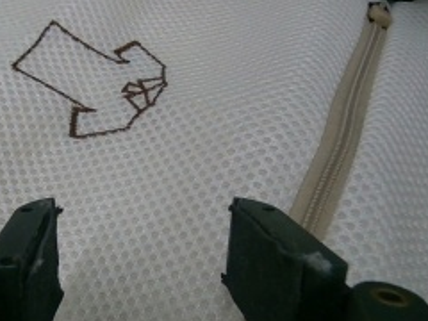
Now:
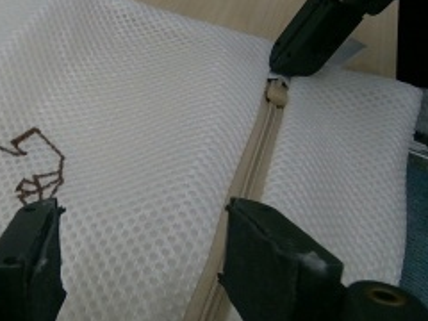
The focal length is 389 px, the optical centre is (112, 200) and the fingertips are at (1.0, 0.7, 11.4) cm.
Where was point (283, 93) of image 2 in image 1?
[388, 14]
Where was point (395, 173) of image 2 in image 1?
out of view
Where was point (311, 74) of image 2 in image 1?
out of view
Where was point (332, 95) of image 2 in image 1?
out of view
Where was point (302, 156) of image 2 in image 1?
[409, 72]
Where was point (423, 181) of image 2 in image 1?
out of view
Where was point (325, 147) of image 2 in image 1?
out of view
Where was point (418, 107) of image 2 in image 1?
out of view
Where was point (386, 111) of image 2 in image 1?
out of view
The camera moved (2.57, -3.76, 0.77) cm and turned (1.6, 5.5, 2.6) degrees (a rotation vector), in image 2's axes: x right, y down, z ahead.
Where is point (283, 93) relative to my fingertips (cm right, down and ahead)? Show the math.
Same point in image 1: (388, 14)
Lens distortion: small
Without the rotation = (388, 14) rotated by (-1.6, -5.5, -2.6) degrees = (325, 27)
Parallax in y = 27 - 93 = -66 px
Pixels from centre = 27 - 200 = -173 px
Depth = (focal length × move down - pixels from centre × move ahead) / parallax = (389 × (-3.76) - (-173) × 0.77) / (-66) = (-1462.64 - (-133.21)) / (-66) = -1329.43 / (-66) = 20.1 cm
Right of the camera = (x - centre x) × depth / focal length = (283 - 112) × 20.1 / 389 = 8.8 cm
Down from the camera = (y - centre y) × depth / focal length = (93 - 200) × 20.1 / 389 = -5.5 cm
From the fingertips = (right, down, depth) - fingertips = (8.8, -5.5, 20.1) - (1.0, 0.7, 11.4) = (7.8, -6.2, 8.7) cm
Between the fingers? no
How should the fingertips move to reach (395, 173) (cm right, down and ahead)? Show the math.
Same point in image 1: out of view, so can't triangulate
Depth by eye ≈ 17.7 cm
Right of the camera = (x - centre x) × depth / focal length = (395 - 112) × 17.7 / 389 = 12.9 cm
Down from the camera = (y - centre y) × depth / focal length = (173 - 200) × 17.7 / 389 = -1.2 cm
From the fingertips = (right, down, depth) - fingertips = (12.9, -1.2, 17.7) - (1.0, 0.7, 11.4) = (11.9, -1.9, 6.3) cm
Between the fingers? no
